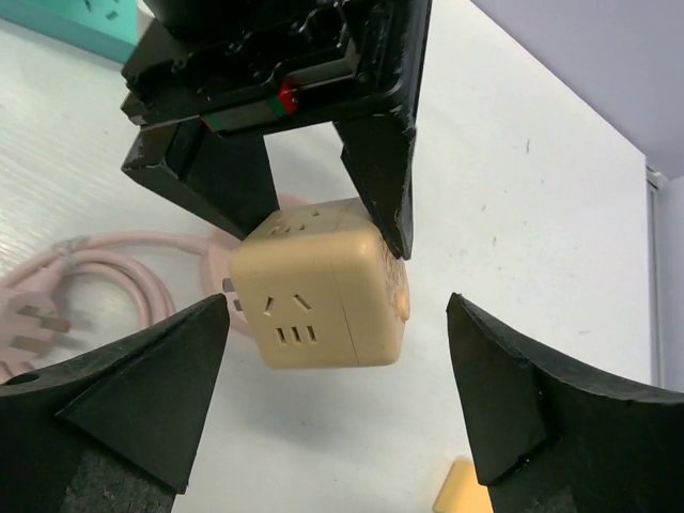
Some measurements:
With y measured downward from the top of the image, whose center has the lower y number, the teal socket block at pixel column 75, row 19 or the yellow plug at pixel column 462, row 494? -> The teal socket block.
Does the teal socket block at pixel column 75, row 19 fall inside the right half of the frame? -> No.
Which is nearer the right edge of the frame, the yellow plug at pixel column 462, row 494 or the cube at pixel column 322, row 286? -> The yellow plug.
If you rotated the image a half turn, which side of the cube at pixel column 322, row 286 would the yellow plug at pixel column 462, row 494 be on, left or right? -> Left.
